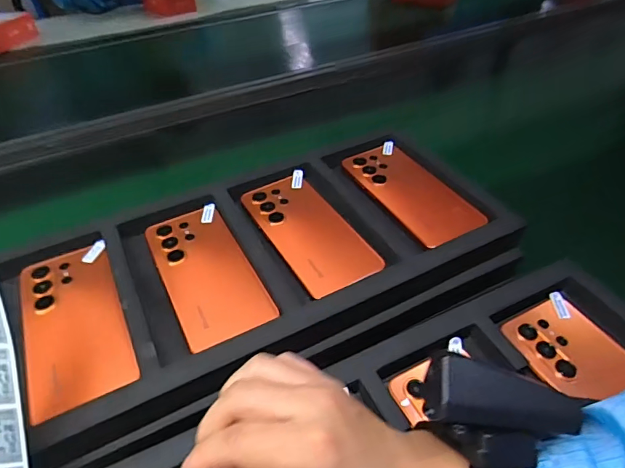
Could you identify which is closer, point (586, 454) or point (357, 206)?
point (586, 454)

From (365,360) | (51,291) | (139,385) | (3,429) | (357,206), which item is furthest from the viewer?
(357,206)

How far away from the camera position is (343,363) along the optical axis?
35.8 centimetres

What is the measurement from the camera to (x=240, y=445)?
0.659 feet

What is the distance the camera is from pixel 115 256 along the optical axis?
41.1 cm

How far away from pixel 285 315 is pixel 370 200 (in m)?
0.173

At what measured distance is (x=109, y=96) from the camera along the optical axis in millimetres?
1492

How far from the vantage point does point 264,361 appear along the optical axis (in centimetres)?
24.5

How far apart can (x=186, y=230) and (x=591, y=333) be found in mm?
387

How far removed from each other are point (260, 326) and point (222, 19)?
1187 millimetres

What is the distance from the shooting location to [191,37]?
1.430 meters

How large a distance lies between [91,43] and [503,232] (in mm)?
1235

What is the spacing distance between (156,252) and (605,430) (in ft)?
1.218

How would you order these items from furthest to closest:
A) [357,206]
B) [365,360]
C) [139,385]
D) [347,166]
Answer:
[347,166] → [357,206] → [365,360] → [139,385]

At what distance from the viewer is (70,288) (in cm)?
40.2

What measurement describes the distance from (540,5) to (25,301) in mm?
1726

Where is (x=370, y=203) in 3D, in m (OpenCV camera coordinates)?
(0.062, -0.033, 0.473)

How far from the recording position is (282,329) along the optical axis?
357mm

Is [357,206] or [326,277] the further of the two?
[357,206]

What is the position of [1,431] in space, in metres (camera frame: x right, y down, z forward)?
(-0.184, 0.117, 0.261)

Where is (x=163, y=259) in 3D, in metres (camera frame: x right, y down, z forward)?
(-0.141, 0.025, 0.420)

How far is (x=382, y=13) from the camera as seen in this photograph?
152.4 centimetres

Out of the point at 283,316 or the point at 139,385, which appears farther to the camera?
the point at 283,316
